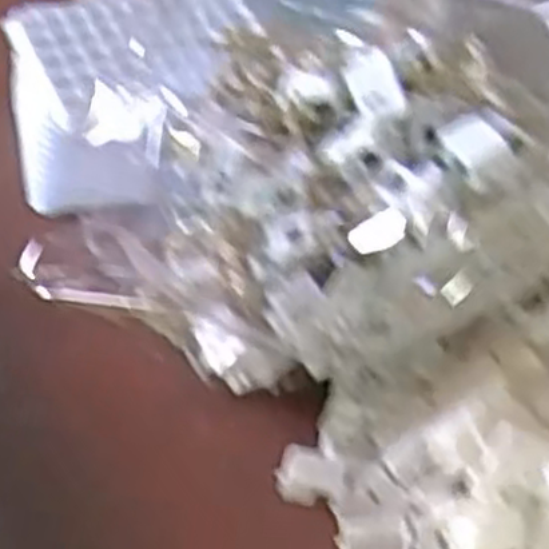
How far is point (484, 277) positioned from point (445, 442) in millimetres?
65

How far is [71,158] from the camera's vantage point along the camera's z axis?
1.606 ft

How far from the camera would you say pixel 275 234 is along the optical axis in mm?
414

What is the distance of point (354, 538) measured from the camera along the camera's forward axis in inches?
15.77

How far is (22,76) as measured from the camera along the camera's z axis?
1.713 feet

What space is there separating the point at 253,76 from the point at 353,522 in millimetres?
206

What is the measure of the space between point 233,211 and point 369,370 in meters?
0.087

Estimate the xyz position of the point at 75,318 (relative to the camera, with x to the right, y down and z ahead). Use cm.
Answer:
(-9.3, 2.0, 47.6)

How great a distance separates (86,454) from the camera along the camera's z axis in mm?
428

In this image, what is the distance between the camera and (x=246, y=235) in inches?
17.05

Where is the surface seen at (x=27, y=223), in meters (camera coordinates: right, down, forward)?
(-0.125, -0.026, 0.516)

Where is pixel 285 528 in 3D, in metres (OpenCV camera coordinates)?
(0.005, 0.103, 0.410)

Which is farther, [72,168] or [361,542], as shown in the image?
[72,168]

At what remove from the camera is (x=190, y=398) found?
44.7 cm

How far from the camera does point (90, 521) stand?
1.319ft

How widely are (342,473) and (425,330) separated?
6.8 cm

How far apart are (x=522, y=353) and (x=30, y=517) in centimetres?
21.3

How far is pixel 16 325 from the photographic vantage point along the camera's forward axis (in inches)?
18.59

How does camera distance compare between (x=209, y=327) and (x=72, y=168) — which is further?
(x=72, y=168)

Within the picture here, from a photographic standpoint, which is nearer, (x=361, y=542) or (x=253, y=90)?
(x=361, y=542)

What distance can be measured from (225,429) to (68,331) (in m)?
0.091
